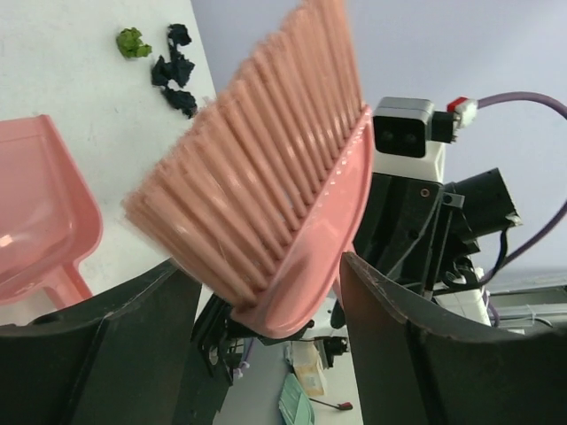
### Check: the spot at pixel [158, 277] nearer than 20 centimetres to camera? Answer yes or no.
Yes

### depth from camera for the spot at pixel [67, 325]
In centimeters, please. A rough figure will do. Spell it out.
Seven centimetres

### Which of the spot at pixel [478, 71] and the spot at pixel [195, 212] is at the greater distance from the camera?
The spot at pixel [478, 71]

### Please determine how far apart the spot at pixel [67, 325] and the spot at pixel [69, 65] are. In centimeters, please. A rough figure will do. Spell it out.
Thirty-eight centimetres

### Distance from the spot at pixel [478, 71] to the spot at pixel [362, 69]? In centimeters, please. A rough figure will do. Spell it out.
Twenty-two centimetres

